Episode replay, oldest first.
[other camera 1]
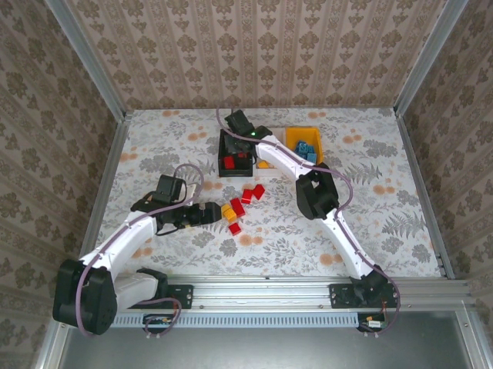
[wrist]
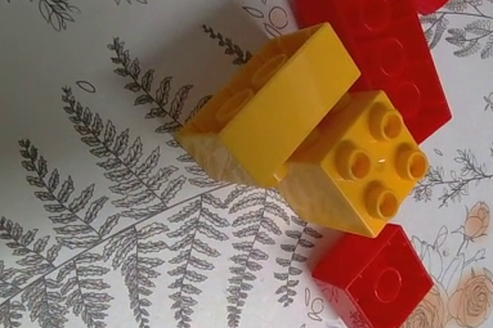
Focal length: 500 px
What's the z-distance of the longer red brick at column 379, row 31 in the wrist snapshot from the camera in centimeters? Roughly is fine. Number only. 16
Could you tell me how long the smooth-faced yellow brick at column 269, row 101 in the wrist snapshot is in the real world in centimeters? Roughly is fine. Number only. 6
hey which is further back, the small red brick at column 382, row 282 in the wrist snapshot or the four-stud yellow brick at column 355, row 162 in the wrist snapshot small red brick
